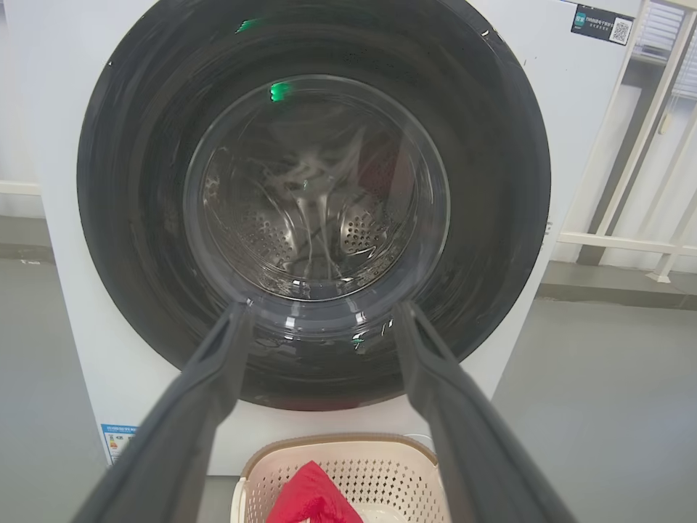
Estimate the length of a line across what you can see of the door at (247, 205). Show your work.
True span ≈ 48.2 cm
Edge pixels: (78, 205), (547, 205)
Span in pixels = 547 - 78 = 469 px
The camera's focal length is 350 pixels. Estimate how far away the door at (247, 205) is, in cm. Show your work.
Distance from the camera = focal length * true span / span in pixels = 350 * 48.2 / 469 = 36.0 cm
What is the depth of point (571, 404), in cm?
89.0
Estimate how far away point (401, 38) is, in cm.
30.6
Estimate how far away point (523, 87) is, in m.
0.32
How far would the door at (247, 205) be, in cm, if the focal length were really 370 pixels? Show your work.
Distance from the camera = focal length * true span / span in pixels = 370 * 48.2 / 469 = 38.0 cm
